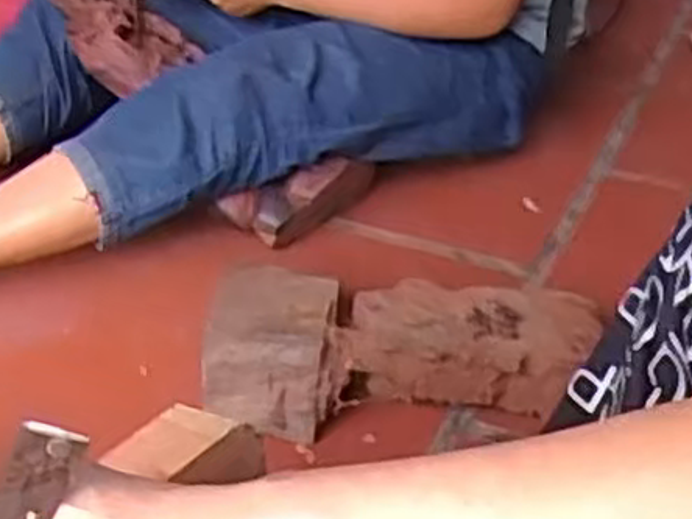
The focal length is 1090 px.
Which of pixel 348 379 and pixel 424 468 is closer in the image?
pixel 424 468

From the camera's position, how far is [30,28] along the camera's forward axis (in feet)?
3.914

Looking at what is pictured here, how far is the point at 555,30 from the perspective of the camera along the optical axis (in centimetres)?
120.4

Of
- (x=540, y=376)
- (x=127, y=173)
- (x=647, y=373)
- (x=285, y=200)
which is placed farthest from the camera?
(x=285, y=200)

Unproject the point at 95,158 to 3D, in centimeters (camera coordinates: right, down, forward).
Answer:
(-22.7, -9.2, 97.8)

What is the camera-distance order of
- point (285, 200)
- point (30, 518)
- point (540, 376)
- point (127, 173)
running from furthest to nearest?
point (285, 200) → point (127, 173) → point (540, 376) → point (30, 518)

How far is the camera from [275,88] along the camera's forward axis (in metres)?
1.006

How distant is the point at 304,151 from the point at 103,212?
8.04 inches

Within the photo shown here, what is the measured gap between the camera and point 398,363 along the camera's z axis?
85.2cm

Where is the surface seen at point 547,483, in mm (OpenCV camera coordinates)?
(60, 67, 328)

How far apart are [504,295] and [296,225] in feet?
0.947

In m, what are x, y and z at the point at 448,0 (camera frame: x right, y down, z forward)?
(0.097, -0.248, 1.067)

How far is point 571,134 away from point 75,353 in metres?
0.725

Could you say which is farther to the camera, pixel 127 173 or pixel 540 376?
pixel 127 173

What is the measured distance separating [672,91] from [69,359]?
0.901 m

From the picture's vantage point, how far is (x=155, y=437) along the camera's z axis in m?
0.554

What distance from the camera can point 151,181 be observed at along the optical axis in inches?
38.61

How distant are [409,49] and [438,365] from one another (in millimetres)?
396

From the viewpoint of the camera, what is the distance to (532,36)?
1182 millimetres

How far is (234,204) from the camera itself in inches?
42.93

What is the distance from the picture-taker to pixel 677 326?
0.467m

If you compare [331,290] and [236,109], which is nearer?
[331,290]

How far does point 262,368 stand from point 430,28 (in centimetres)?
43.0
